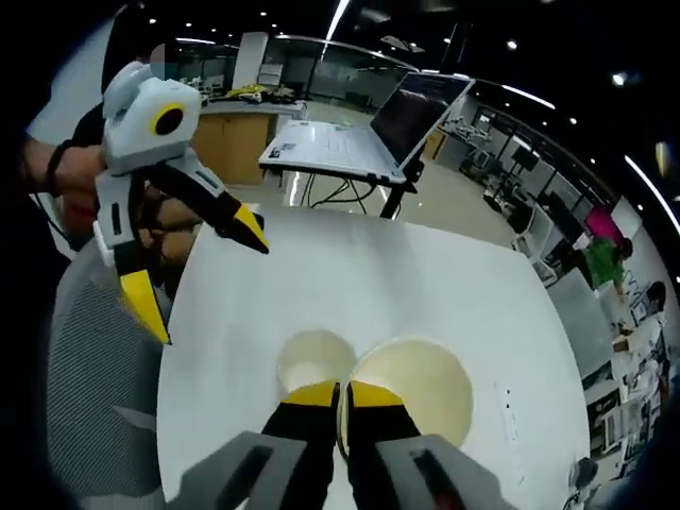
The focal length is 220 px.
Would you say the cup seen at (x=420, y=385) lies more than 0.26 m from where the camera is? No
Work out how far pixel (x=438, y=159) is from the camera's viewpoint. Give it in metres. 3.77
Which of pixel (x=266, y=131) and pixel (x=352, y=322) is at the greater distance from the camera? pixel (x=266, y=131)
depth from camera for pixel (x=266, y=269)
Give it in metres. 0.37
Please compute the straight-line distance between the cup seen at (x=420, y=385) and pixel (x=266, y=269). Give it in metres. 0.31
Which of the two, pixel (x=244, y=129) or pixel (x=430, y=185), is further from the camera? pixel (x=430, y=185)
